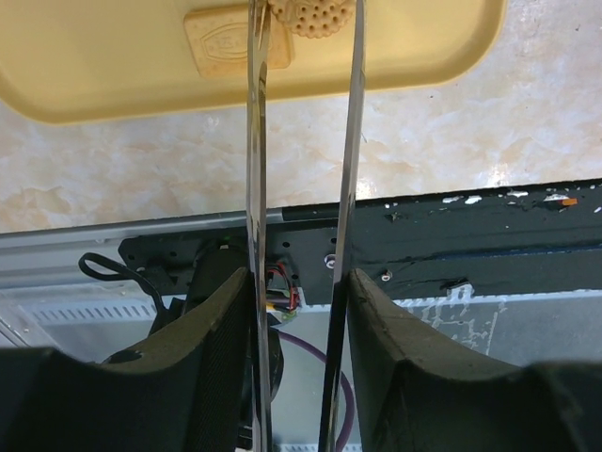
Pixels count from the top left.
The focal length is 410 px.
**How far away from the viewer does pixel (590, 283) sit?
1: 62 cm
2: 107 cm
3: 36 cm**
3

**I'd like to know the distance between pixel (590, 283) and pixel (292, 386).
1: 35 cm
2: 16 cm**
1

**Pixel (292, 386) vs pixel (511, 344): how much deeper into the scene is the first?
1: 14 cm
2: 23 cm
3: 9 cm
4: 36 cm**
3

